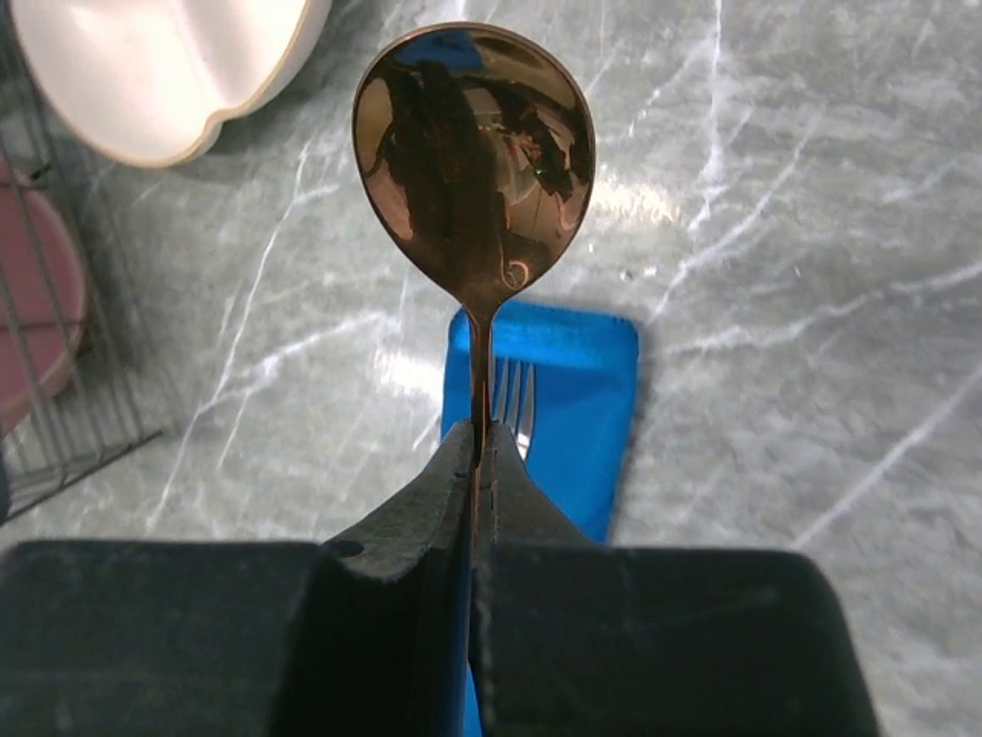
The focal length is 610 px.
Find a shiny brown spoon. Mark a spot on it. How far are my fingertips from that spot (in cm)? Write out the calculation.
Where the fingertips would meet: at (481, 440), depth ≈ 14.9 cm
Shiny brown spoon: at (471, 126), depth ≈ 10.8 cm
Ahead = object depth − fingertip depth = 10.8 − 14.9 = -4.1 cm
Right of the fingertips ≈ 0.0 cm
Down from the fingertips ≈ -6.1 cm
Total distance = √(ahead² + right² + down²) = √((-4.1)² + 0.0² + (-6.1)²) = 7.3 cm
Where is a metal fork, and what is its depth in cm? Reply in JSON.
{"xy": [516, 383], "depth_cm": 26.3}
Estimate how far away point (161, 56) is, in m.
0.311
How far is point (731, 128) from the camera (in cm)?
23.4
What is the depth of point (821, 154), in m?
0.224
